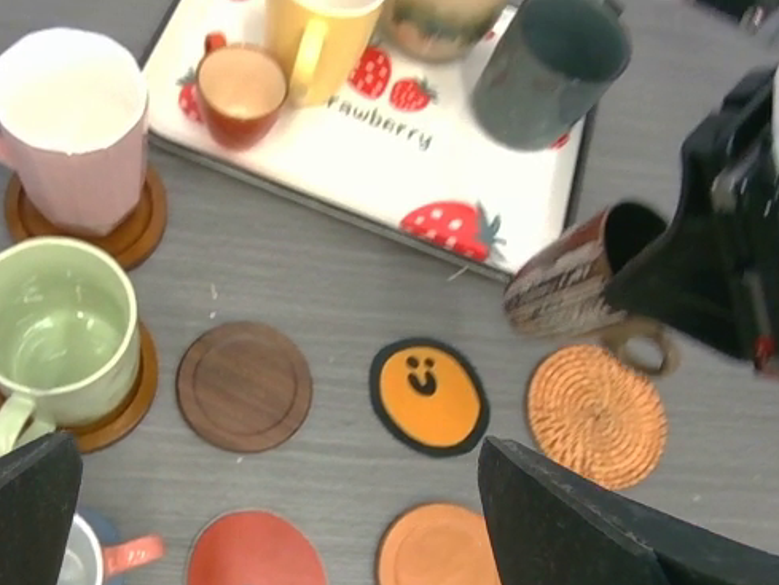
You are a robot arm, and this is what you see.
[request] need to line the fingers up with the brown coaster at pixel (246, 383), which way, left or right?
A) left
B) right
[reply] A) left
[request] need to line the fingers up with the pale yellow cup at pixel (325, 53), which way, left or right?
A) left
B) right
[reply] B) right
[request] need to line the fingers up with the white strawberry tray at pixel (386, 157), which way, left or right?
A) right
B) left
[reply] A) right
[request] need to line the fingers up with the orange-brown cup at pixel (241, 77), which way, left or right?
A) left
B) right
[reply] A) left
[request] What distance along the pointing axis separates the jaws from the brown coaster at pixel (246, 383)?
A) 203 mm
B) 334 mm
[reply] A) 203 mm
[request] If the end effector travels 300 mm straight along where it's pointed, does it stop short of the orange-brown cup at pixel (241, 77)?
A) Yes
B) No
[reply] A) Yes
